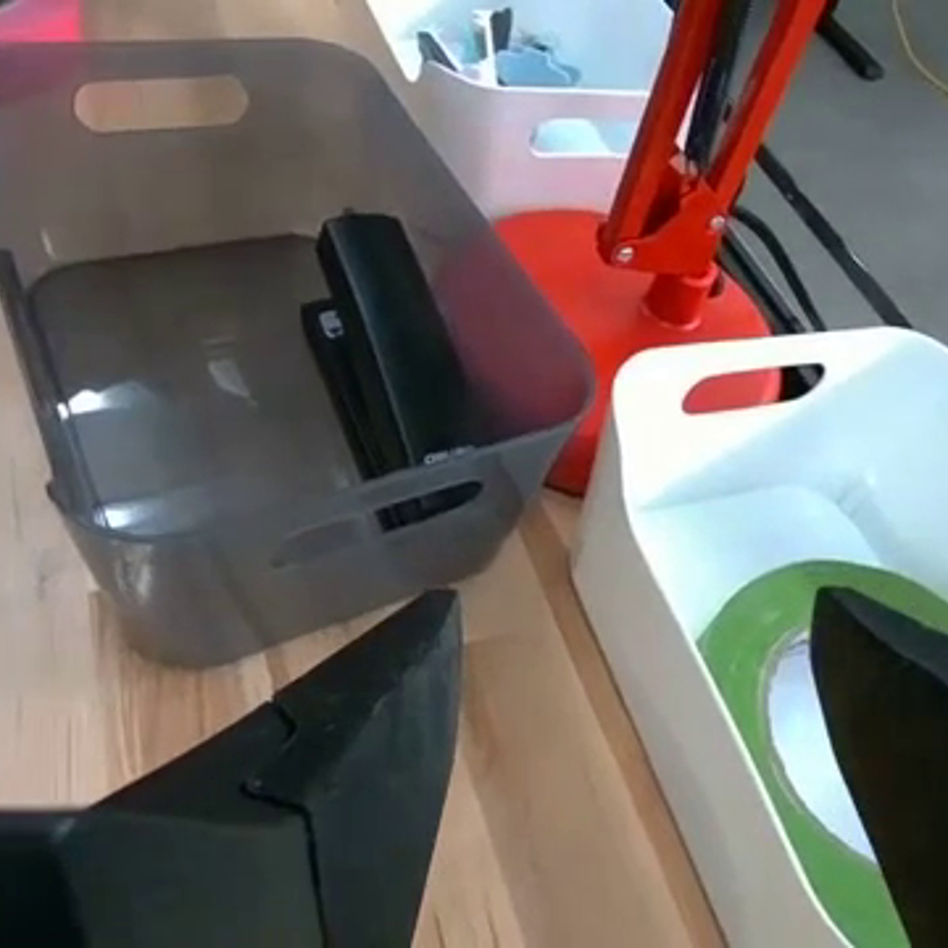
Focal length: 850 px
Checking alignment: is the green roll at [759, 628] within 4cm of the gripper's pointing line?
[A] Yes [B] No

B

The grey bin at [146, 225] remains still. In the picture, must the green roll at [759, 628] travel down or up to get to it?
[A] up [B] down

A

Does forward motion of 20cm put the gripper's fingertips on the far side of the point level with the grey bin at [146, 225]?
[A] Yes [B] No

B

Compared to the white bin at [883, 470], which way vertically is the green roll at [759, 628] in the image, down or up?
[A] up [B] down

B

